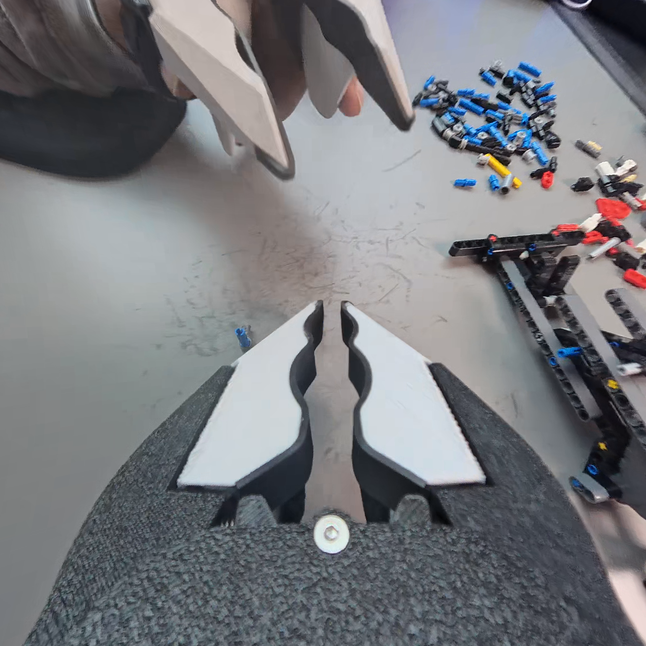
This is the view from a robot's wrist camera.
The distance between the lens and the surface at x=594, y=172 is 26.4 cm.
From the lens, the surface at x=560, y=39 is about 35.2 cm away.
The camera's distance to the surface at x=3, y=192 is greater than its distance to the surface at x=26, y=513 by 7.8 cm.
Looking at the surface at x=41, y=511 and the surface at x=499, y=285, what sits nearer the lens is the surface at x=41, y=511.
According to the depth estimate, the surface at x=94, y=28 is 19.0 cm from the camera.
